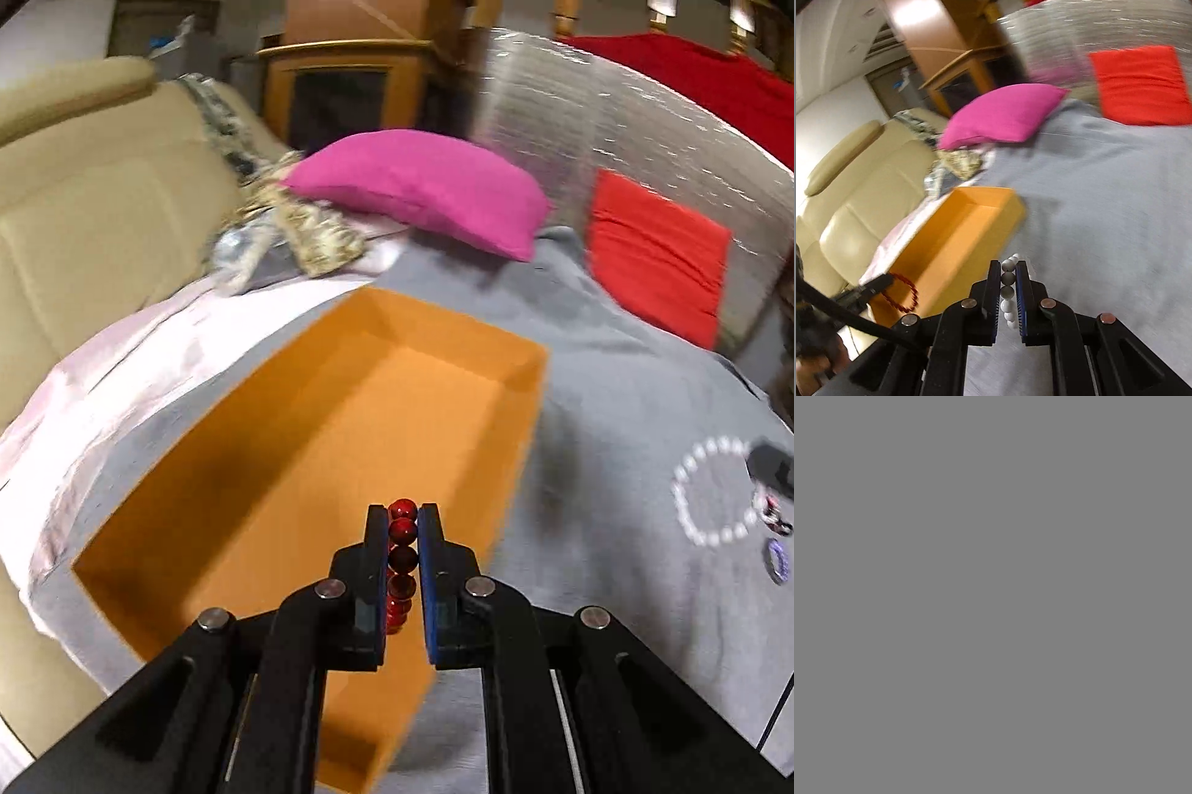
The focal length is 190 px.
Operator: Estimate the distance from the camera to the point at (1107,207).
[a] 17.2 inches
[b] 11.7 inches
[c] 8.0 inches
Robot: [b]
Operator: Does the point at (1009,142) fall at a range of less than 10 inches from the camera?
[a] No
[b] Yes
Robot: [a]
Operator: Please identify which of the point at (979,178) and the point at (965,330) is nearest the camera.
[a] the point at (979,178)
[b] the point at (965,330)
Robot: [b]
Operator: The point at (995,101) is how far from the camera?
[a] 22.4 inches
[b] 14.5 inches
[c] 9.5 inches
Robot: [a]
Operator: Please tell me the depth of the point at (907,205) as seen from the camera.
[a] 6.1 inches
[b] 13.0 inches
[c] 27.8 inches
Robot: [c]
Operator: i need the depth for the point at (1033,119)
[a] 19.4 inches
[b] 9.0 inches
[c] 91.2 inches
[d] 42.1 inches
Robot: [a]
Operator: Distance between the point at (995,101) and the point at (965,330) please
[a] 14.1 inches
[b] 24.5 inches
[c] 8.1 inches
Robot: [b]
